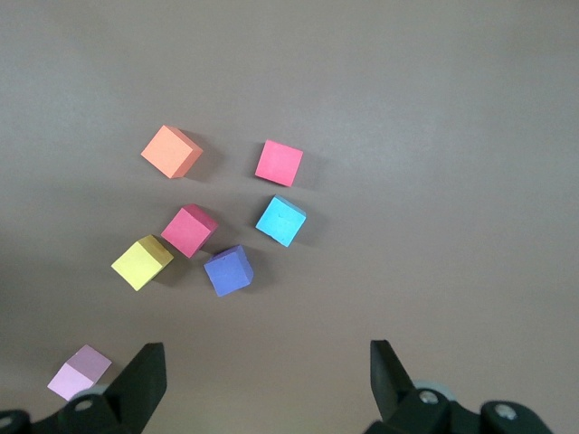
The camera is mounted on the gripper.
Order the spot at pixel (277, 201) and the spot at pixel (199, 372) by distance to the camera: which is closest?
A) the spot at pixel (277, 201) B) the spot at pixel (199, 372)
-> A
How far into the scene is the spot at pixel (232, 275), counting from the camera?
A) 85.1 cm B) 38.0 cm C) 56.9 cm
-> C
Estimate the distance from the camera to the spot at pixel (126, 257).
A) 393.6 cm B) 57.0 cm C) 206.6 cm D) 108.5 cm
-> B
